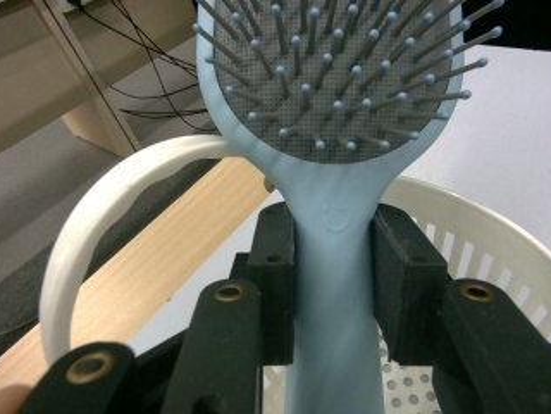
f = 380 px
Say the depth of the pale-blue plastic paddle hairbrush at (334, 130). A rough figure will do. 4in.
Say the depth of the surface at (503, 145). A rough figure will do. 11in.
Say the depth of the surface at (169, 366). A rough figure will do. 3in.
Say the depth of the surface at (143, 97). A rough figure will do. 80in.
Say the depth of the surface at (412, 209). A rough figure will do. 6in.
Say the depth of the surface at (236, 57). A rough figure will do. 3in.
